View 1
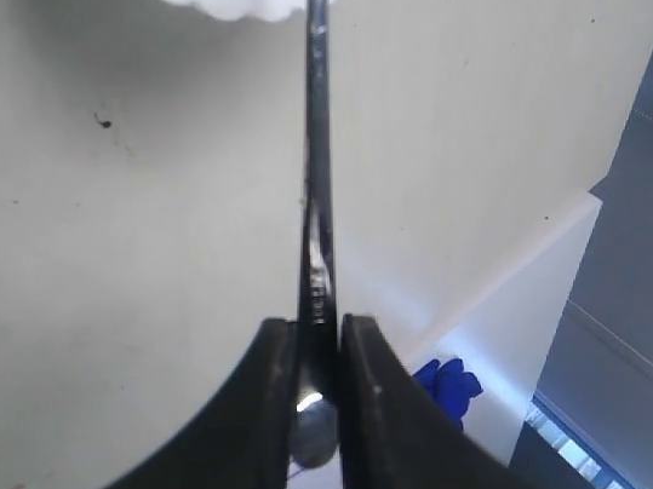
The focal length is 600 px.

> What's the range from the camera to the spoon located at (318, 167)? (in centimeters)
~10.4 centimetres
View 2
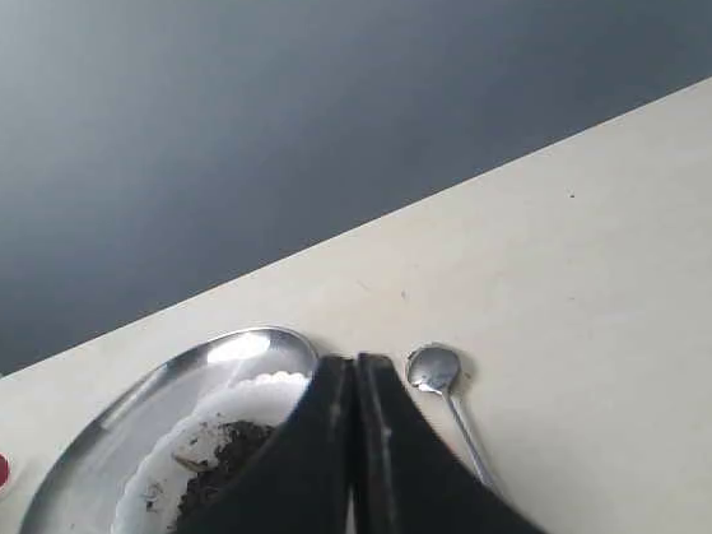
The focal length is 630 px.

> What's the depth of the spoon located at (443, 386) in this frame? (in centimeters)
~42.7 centimetres
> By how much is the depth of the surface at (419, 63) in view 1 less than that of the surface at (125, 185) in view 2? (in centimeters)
66.8 centimetres
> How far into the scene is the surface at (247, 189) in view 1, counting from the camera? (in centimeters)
~30.4 centimetres
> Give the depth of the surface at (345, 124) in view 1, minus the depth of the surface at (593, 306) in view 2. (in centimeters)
-10.3 centimetres
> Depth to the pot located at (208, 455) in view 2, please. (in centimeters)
~38.2 centimetres
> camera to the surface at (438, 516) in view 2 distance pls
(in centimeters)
~6.9 centimetres
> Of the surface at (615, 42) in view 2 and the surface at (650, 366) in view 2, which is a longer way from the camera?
the surface at (615, 42) in view 2
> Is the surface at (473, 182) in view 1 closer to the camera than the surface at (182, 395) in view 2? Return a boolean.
true
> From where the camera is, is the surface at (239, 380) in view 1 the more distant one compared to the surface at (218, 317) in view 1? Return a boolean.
false
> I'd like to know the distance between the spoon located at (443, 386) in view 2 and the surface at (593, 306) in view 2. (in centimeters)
~11.5 centimetres
